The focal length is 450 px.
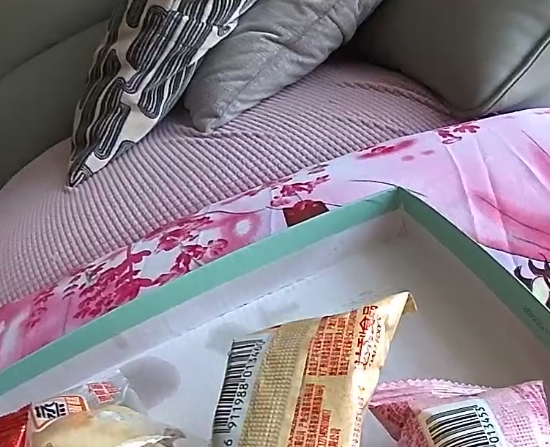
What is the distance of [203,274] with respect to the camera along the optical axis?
23.0cm

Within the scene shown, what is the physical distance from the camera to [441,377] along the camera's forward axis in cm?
16.4

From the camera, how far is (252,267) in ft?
0.77

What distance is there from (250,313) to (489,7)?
37.8 centimetres

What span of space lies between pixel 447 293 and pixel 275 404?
4.93 inches

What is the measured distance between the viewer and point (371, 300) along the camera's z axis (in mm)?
214

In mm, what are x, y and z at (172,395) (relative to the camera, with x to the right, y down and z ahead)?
(-50, 80, 200)

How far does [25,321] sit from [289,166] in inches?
9.69

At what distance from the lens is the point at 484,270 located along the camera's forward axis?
0.596 ft

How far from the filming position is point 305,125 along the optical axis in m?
0.43

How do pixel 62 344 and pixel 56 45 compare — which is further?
pixel 56 45

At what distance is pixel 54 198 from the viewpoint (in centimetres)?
47.9

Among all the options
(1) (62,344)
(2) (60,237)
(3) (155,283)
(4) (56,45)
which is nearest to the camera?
(1) (62,344)

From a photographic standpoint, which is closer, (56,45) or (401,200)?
(401,200)

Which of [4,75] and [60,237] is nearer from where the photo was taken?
[60,237]

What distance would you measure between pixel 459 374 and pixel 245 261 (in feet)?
0.39

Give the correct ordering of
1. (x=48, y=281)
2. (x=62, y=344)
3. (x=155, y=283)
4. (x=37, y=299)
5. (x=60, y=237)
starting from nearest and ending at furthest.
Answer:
(x=62, y=344) → (x=155, y=283) → (x=37, y=299) → (x=48, y=281) → (x=60, y=237)

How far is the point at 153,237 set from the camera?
33.5 cm

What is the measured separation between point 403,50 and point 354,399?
17.80 inches

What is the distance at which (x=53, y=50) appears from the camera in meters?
0.84

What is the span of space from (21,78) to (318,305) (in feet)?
2.99

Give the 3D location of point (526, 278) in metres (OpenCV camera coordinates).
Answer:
(0.124, 0.020, 0.198)

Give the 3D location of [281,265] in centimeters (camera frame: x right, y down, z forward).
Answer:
(0.3, 2.2, 23.7)
